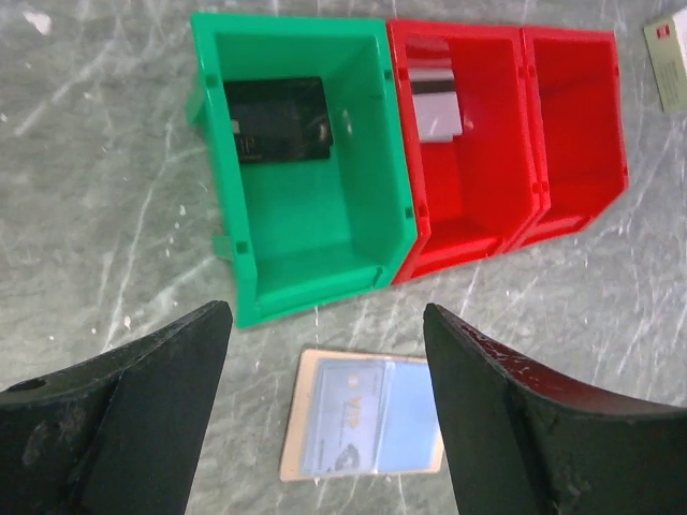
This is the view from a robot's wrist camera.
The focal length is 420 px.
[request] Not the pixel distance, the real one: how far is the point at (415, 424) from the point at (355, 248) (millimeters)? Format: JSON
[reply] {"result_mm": 175}
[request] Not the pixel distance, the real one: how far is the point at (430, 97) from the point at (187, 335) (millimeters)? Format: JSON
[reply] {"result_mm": 316}
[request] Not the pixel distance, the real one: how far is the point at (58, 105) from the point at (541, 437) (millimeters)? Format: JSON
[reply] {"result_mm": 306}
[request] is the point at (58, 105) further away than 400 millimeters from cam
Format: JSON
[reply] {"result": false}
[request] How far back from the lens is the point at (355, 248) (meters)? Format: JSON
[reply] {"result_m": 0.342}
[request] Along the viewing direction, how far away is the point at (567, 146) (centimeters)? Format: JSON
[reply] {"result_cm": 42.0}
